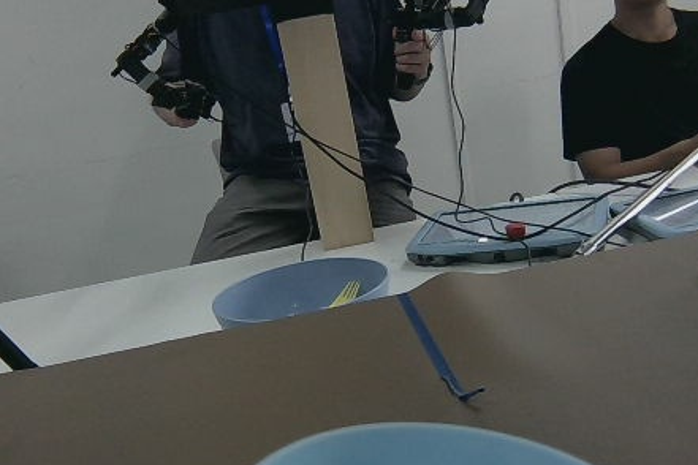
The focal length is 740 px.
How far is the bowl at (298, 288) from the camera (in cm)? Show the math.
Actual size ≈ 19.6 cm
Opposite edges: (212, 307), (386, 269)
Apparent size = √((386 - 212)² + (307 - 269)²) = 178 px
Depth = focal length × actual size / apparent size = 740 × 19.6 / 178 = 81.5 cm
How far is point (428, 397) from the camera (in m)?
0.50
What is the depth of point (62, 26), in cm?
231.1
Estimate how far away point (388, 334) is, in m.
0.62
